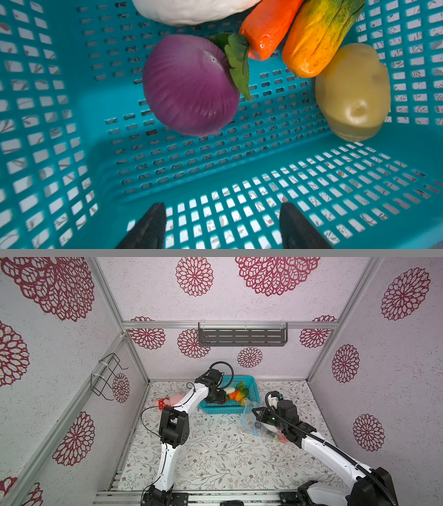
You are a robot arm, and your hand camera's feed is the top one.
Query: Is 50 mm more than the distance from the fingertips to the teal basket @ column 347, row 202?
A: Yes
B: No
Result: B
